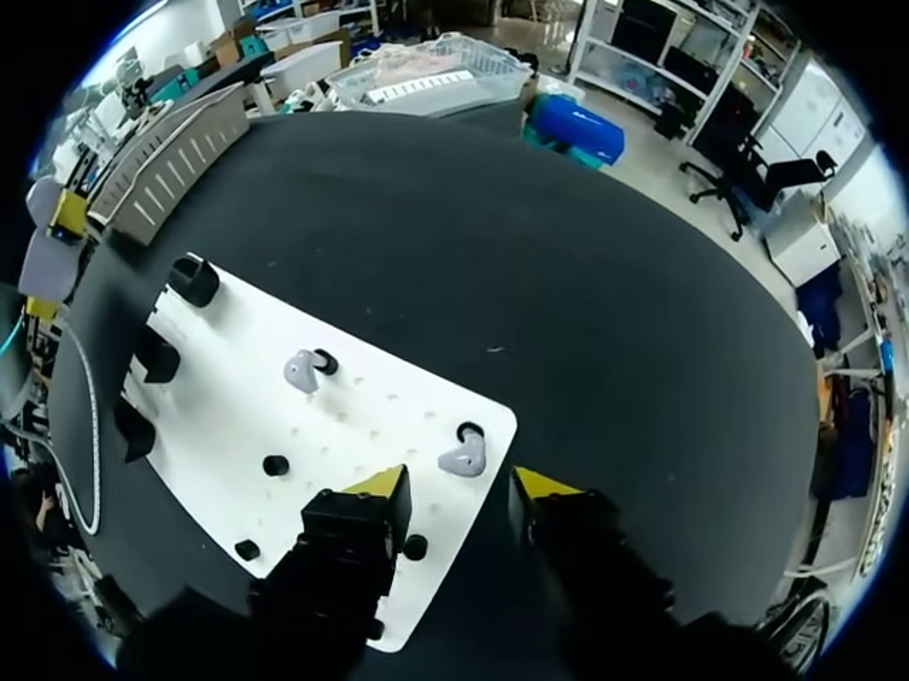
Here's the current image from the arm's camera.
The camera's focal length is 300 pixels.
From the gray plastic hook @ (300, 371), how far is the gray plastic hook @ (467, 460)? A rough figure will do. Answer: About 8 cm.
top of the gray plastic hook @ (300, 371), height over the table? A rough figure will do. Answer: It reaches 4 cm.
